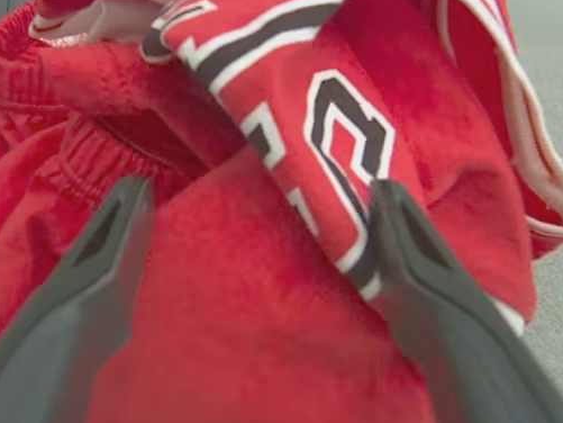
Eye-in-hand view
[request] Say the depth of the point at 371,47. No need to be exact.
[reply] 13 cm
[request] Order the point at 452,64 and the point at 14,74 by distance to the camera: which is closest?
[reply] The point at 452,64
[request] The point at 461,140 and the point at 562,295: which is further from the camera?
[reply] The point at 562,295
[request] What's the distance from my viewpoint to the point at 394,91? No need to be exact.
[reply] 13 cm
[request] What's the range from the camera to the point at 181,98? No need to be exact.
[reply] 13 cm
